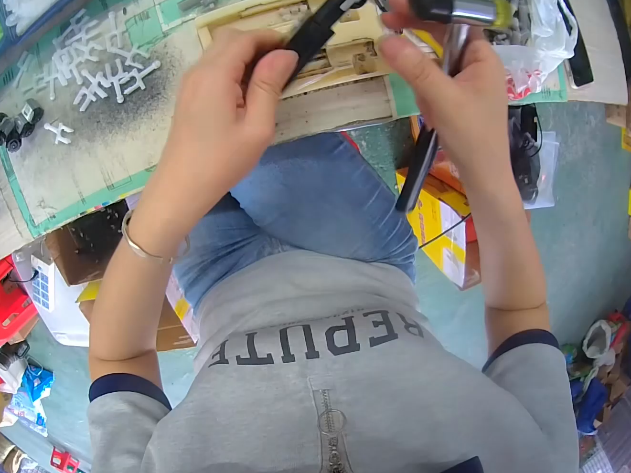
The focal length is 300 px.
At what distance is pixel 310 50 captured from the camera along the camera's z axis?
0.146 metres

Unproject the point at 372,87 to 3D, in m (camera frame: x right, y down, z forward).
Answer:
(0.052, -0.129, 0.229)

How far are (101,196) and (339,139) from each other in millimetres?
259

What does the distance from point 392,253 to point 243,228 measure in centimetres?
20.0

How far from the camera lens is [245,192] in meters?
0.311

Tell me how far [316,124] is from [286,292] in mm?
169

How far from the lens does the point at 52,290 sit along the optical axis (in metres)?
0.659

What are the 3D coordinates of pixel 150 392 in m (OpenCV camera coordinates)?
(-0.143, 0.141, 0.205)

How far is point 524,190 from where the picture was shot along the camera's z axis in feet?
1.817

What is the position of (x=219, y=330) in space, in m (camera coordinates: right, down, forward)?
(-0.107, 0.107, 0.307)

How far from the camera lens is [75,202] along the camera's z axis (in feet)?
0.742

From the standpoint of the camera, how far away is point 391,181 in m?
0.978

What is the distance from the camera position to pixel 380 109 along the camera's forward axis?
0.782 feet

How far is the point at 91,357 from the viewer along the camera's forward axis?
209 millimetres

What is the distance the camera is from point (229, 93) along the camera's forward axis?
0.438ft
